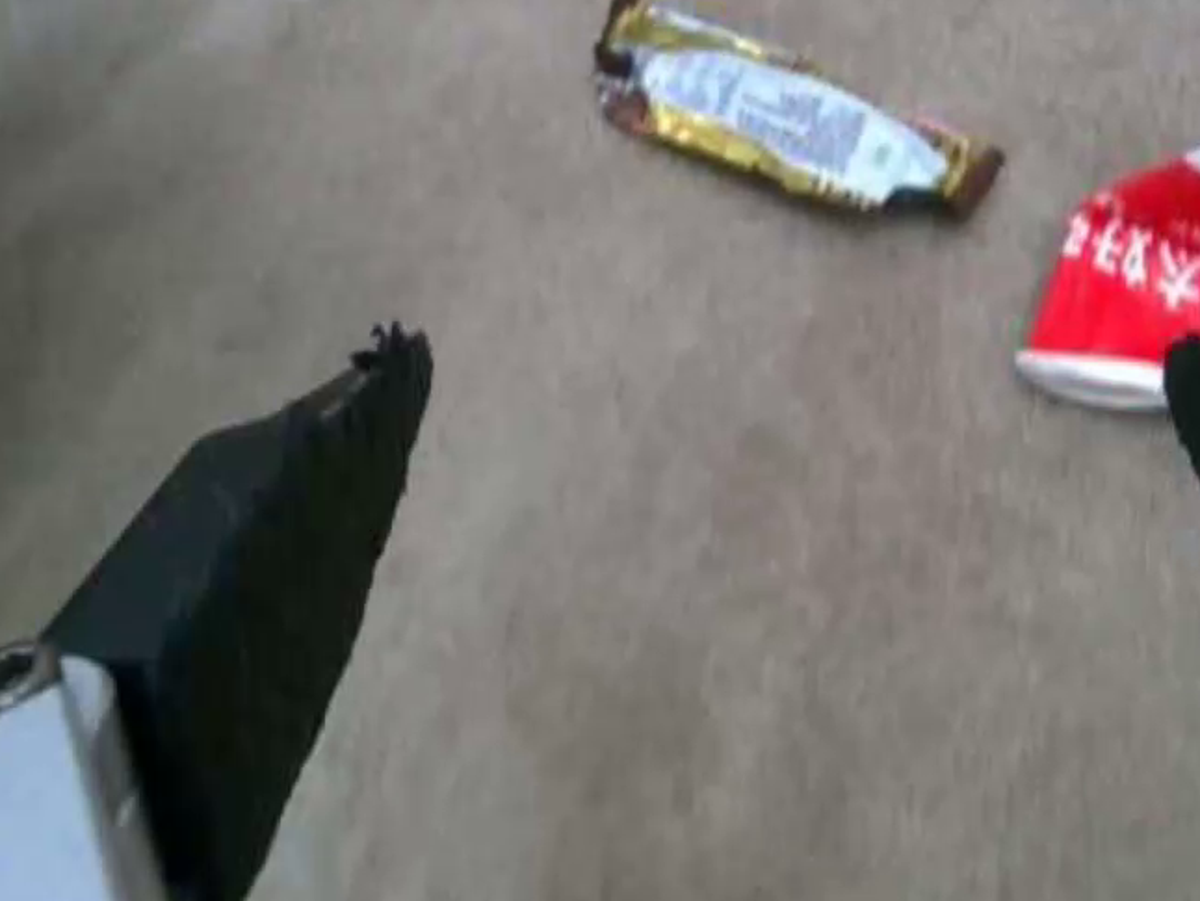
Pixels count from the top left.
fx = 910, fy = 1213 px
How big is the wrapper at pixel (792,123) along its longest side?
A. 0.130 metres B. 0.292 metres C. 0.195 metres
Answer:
C
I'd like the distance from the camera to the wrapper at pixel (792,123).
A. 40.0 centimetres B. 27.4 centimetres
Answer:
A
